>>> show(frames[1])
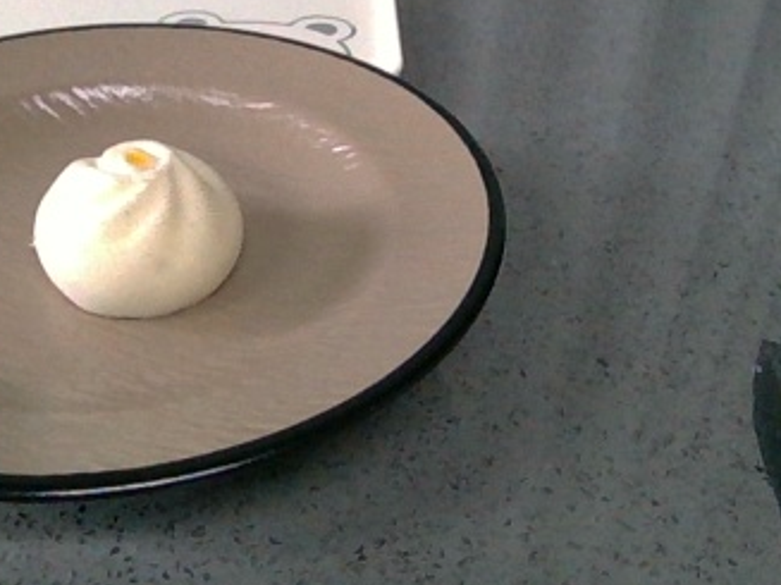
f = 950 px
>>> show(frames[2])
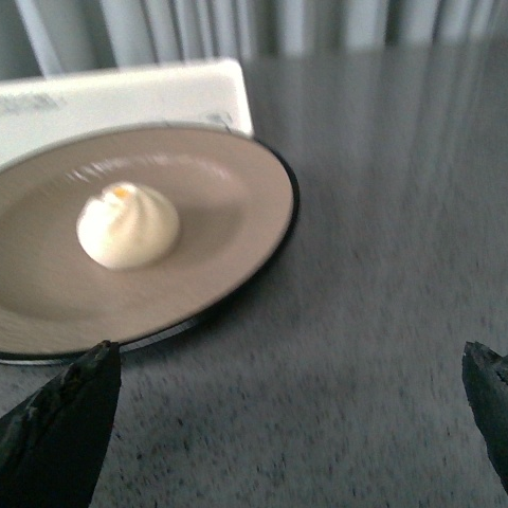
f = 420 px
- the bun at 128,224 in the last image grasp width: 2.2 inches
